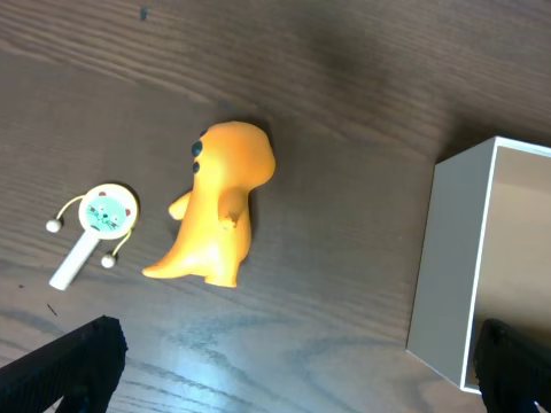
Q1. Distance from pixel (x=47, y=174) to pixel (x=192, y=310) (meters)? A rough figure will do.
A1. about 0.18 m

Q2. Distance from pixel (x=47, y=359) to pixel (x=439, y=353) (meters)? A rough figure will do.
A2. about 0.29 m

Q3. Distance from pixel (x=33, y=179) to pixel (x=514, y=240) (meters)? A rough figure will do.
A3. about 0.47 m

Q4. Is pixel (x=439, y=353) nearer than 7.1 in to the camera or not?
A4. no

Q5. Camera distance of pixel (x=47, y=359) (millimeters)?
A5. about 73 mm

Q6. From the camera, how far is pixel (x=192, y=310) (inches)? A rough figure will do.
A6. about 14 in

